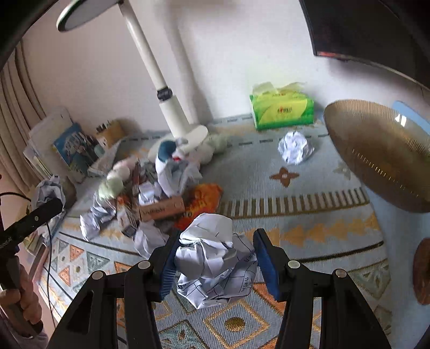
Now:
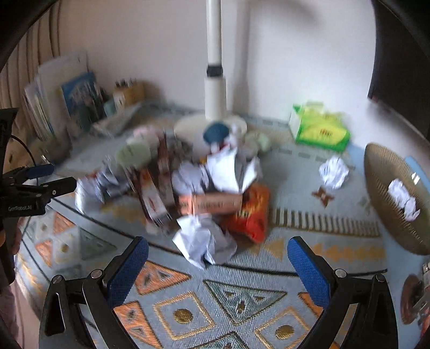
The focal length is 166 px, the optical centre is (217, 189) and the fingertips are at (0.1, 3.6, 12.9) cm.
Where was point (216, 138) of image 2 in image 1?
[163, 156]
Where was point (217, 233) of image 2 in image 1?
[153, 233]
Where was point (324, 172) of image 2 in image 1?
[283, 150]
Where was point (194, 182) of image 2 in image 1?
[150, 196]
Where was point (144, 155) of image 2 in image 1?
[116, 186]
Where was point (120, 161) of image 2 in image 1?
[101, 194]
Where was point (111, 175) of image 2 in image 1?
[100, 206]
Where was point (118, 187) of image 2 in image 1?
[109, 214]
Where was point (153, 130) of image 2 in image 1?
[125, 163]
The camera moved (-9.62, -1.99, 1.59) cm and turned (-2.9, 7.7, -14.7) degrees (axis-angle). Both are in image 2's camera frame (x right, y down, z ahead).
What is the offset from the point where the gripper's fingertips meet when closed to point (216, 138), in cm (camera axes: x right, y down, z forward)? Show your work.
Same point in image 1: (163, 156)
Lens distortion: small
With the camera's turn undone = (163, 156) rotated by (2.9, -7.7, 14.7) degrees = (149, 129)
Disparity in x = 149 - 216 = -67 px
Pixels from centre = 149 - 217 = -68 px
Depth = (focal length * move right - pixels from centre * move ahead) / disparity = (166 * (-9.62) - (-68) * 1.59) / (-67) = (-1596.92 - (-108.12)) / (-67) = -1488.8 / (-67) = 22.2 cm
Right of the camera ≈ -0.1 cm
Down from the camera ≈ -7.0 cm
From the fingertips = (right, down, depth) - fingertips = (-0.1, -7.0, 22.2) - (0.1, 3.6, 12.9) = (-0.2, -10.6, 9.3) cm
Between the fingers? no
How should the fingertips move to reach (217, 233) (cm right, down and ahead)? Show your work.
Same point in image 1: (153, 233)
Lens distortion: small
With the camera's turn undone = (153, 233) rotated by (2.9, -7.7, 14.7) degrees = (118, 205)
Disparity in x = 118 - 217 = -99 px
Pixels from centre = 118 - 217 = -99 px
Depth = (focal length * move right - pixels from centre * move ahead) / disparity = (166 * (-9.62) - (-99) * 1.59) / (-99) = (-1596.92 - (-157.41)) / (-99) = -1439.51 / (-99) = 14.5 cm
Right of the camera = (x - centre x) * depth / focal length = (217 - 217) * 14.5 / 166 = 0.0 cm
Down from the camera = (y - centre y) * depth / focal length = (233 - 189) * 14.5 / 166 = 3.8 cm
From the fingertips = (right, down, depth) - fingertips = (0.0, 3.8, 14.5) - (0.1, 3.6, 12.9) = (-0.1, 0.2, 1.6) cm
Between the fingers? maybe
